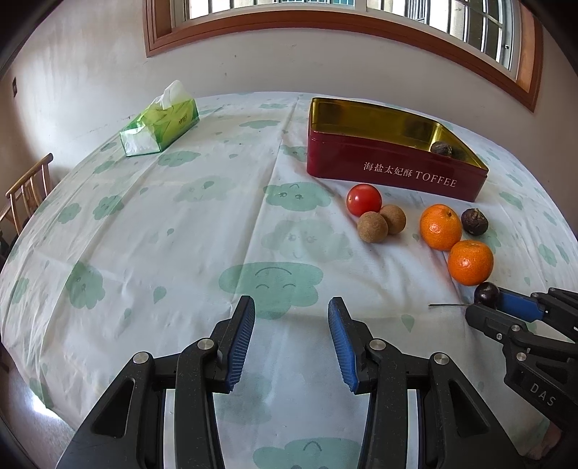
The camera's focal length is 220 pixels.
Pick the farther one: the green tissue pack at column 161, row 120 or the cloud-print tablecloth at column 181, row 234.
the green tissue pack
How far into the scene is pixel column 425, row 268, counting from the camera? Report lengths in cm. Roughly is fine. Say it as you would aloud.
sixteen centimetres
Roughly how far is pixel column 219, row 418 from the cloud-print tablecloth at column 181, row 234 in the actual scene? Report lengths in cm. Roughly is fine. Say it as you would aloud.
fifteen centimetres
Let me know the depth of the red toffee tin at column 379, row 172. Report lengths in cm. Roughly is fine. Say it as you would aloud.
twenty-two centimetres
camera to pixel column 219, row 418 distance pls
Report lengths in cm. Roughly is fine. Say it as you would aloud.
nine centimetres
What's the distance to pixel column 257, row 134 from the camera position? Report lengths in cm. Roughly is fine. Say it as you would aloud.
thirty-one centimetres
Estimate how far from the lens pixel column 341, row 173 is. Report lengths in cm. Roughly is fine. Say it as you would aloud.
twenty-two centimetres
